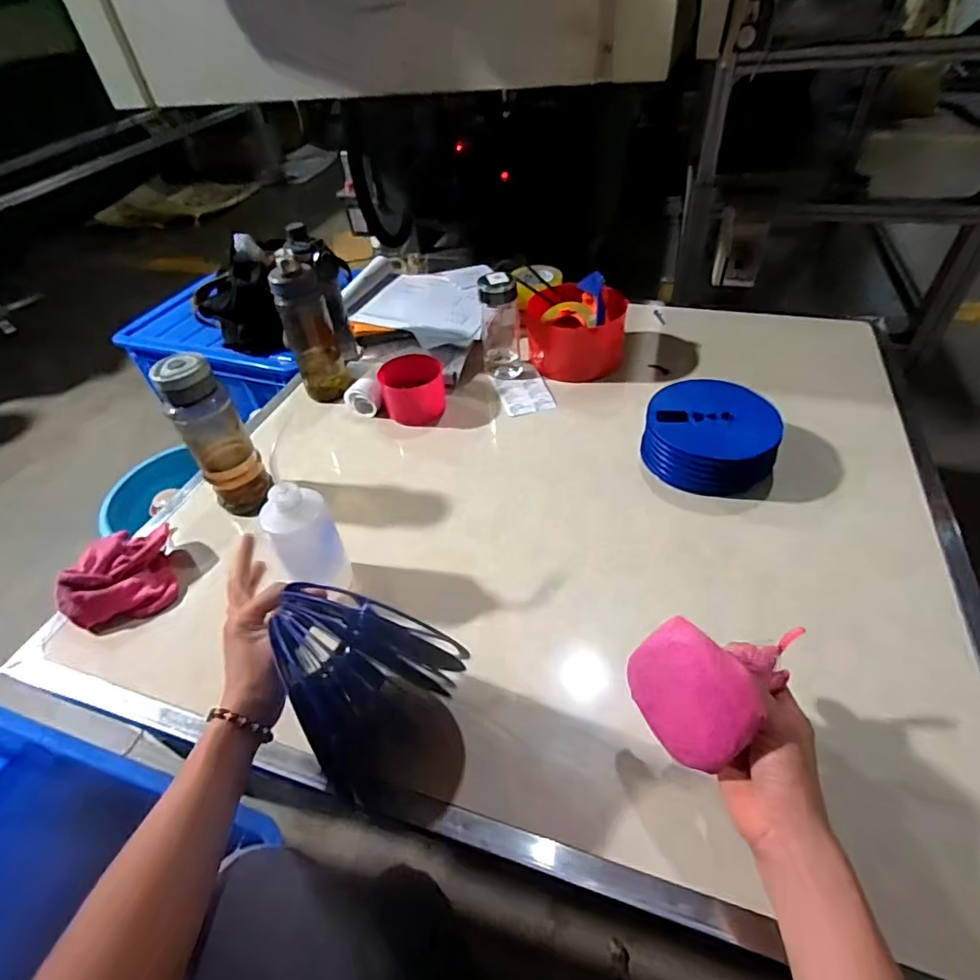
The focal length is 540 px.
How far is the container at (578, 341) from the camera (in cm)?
96.0
